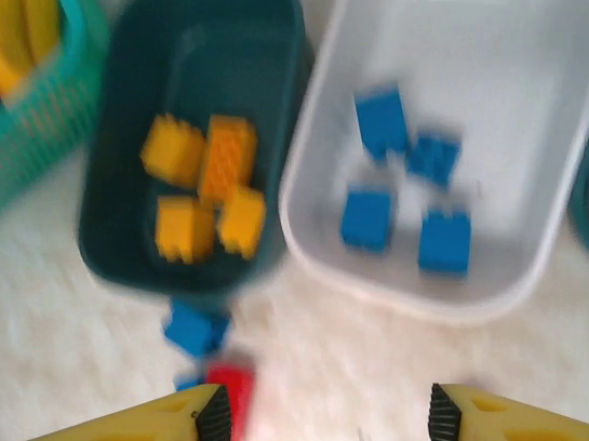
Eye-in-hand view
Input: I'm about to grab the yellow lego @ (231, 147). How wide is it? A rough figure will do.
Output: around 37 mm
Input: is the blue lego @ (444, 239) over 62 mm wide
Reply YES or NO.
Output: NO
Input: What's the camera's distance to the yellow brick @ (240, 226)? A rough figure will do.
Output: around 319 mm
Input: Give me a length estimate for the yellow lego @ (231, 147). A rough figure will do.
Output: around 67 mm
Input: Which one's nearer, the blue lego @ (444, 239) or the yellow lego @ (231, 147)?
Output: the blue lego
